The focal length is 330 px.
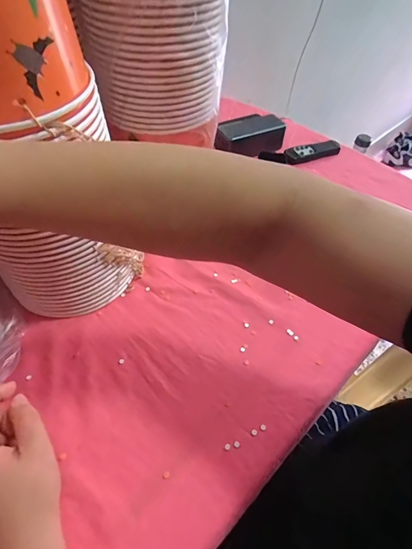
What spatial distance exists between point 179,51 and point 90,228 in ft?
0.90

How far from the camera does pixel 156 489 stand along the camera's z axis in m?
0.30

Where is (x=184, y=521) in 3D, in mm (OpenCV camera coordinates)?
(-19, 216, 284)

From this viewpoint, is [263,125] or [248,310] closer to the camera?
[248,310]

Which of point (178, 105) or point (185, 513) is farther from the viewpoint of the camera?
point (178, 105)

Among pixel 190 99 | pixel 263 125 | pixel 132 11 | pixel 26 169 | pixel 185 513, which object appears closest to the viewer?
pixel 26 169

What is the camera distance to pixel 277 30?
0.92 metres

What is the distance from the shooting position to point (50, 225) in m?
0.20

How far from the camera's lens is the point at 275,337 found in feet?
1.30

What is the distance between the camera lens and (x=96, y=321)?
0.40 metres

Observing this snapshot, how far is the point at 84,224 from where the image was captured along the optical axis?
21.0cm

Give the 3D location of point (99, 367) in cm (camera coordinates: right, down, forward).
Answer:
(-11.9, 10.4, 36.4)

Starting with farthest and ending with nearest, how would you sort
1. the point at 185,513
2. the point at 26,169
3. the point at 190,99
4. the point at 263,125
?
the point at 263,125 > the point at 190,99 > the point at 185,513 > the point at 26,169

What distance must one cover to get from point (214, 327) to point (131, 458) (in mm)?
163

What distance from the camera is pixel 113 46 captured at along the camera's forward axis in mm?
357

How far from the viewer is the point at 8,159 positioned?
0.19 m

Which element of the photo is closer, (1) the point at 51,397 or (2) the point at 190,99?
(1) the point at 51,397

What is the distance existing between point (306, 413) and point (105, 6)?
0.47m

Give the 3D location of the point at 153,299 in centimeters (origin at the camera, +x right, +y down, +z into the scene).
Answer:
(-6.9, 3.2, 42.3)

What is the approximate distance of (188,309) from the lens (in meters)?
0.41

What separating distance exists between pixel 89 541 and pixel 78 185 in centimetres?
28.3

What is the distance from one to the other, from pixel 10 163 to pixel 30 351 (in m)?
0.25

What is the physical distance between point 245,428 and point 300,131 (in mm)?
607
